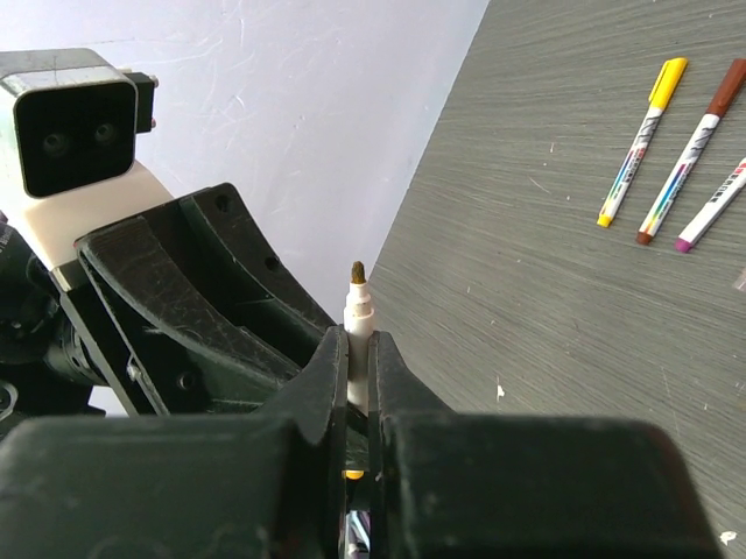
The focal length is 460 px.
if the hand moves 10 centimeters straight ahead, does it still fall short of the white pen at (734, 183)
yep
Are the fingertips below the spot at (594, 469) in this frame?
nope
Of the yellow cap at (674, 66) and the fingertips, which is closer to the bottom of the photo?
the fingertips
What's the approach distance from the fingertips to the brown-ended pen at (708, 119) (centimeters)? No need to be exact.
22 centimeters
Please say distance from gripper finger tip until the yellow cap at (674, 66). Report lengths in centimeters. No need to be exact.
37 centimeters
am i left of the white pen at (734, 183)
yep
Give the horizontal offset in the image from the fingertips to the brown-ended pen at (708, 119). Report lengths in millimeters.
right by 245 millimeters
